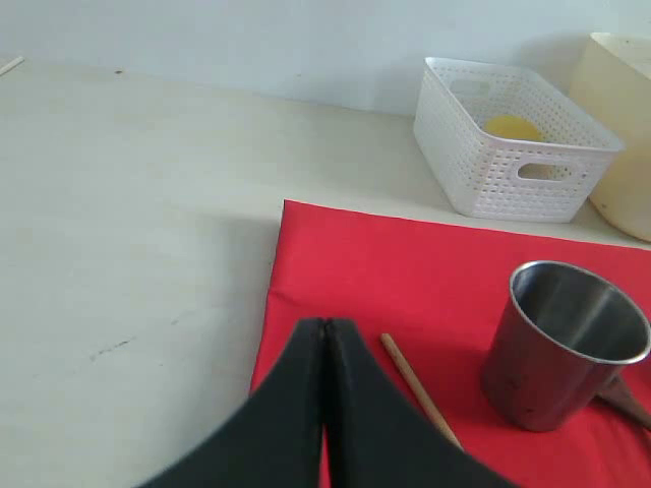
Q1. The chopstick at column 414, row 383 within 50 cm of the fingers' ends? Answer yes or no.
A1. Yes

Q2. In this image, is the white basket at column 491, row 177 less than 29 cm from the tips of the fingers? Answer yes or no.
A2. No

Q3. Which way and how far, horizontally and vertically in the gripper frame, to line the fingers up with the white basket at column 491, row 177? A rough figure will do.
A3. Right by 15 cm and down by 5 cm

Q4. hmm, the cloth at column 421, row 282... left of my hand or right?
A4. Right

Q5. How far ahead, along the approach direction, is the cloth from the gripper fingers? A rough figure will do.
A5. Approx. 25 cm

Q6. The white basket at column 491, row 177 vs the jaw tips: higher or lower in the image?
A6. Higher

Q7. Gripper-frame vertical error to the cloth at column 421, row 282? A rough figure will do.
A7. Down by 11 cm

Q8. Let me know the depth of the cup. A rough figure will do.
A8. Approx. 32 cm

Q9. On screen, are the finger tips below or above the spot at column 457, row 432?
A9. Above

